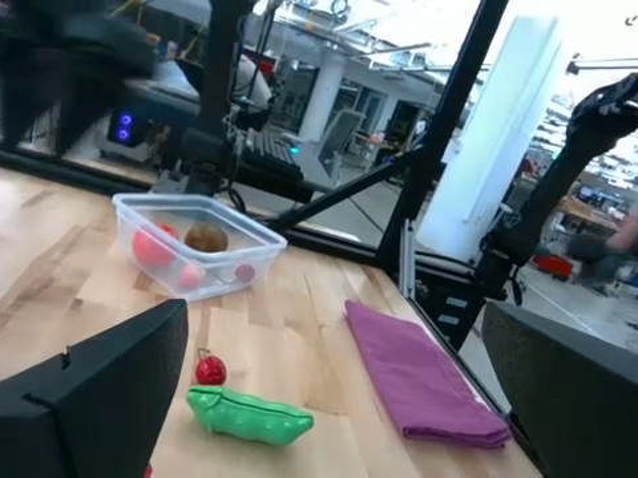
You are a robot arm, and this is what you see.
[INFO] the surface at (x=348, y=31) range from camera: 4.4 meters
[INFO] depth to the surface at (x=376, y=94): 4.5 meters
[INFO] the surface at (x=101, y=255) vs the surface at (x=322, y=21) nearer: the surface at (x=101, y=255)
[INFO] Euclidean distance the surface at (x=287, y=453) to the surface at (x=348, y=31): 4.7 meters
